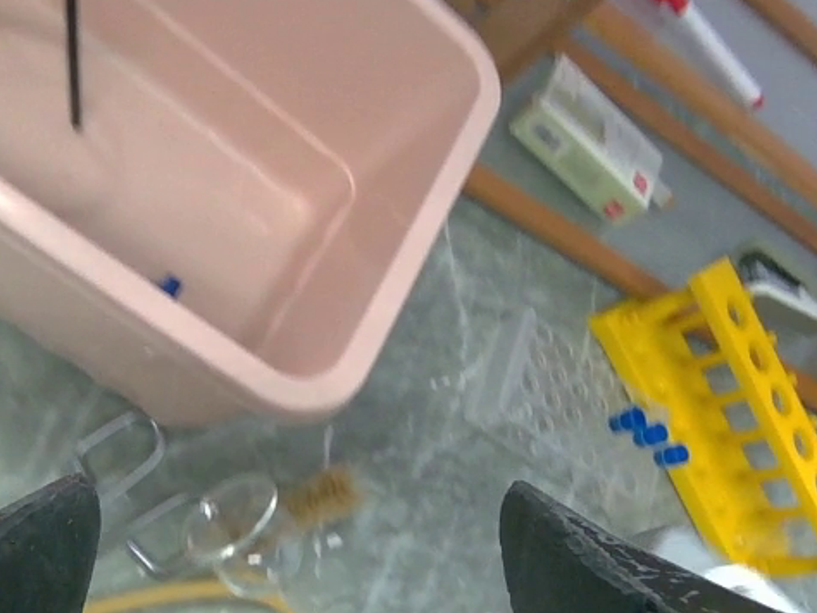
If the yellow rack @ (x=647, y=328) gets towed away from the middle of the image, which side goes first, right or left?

right

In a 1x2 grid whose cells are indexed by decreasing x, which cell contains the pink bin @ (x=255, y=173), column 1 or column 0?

column 1

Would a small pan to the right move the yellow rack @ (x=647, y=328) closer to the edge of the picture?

no

